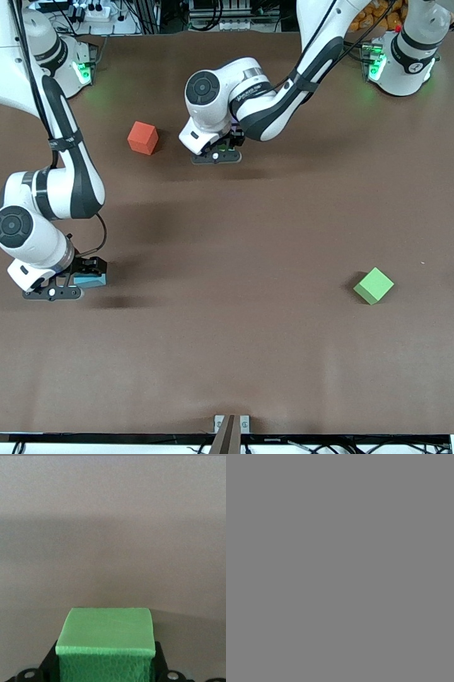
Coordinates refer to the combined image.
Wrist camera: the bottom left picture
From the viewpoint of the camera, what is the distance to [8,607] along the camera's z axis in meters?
0.190

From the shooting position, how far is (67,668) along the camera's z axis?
0.430ft

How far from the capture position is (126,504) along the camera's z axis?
6.04 inches

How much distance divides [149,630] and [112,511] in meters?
0.077

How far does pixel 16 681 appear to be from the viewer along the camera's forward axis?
4.47 inches

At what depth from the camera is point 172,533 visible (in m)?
0.156

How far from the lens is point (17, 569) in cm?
17.8

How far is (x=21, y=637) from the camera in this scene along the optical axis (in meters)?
0.198

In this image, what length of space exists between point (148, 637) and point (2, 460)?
139mm

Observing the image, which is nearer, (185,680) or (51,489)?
(185,680)

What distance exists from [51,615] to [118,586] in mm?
57

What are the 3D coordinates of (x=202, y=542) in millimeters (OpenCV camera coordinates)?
(58, -17, 156)

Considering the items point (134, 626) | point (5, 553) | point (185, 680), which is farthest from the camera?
point (5, 553)

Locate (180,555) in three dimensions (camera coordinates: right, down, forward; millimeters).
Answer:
(45, -9, 160)

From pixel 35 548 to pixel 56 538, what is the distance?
0.017 metres

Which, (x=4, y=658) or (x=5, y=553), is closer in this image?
(x=5, y=553)

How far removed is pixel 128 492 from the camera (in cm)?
15.1
